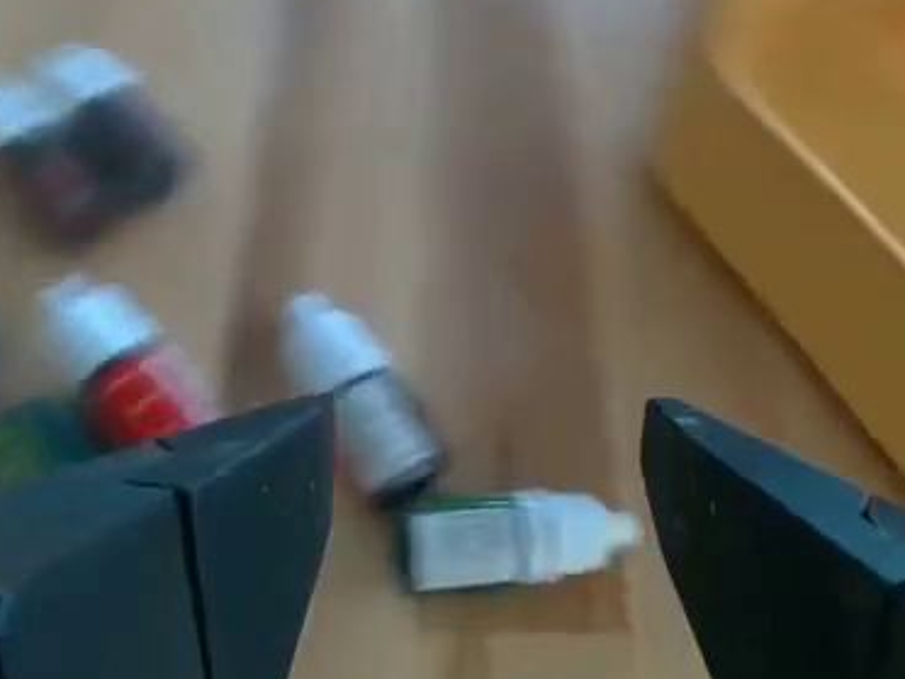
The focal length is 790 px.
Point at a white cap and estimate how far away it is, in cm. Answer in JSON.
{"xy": [332, 351], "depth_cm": 16.4}
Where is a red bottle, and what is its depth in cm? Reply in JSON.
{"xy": [144, 388], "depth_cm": 15.1}
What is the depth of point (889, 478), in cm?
18.6
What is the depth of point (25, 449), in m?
0.143
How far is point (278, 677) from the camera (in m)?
0.080
